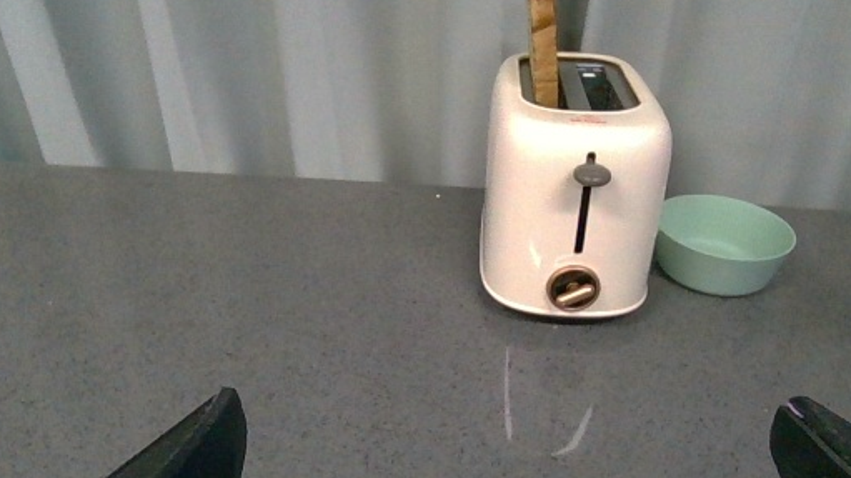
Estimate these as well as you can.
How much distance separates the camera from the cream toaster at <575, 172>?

The depth is 17.1 inches.

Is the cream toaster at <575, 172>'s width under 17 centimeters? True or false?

true

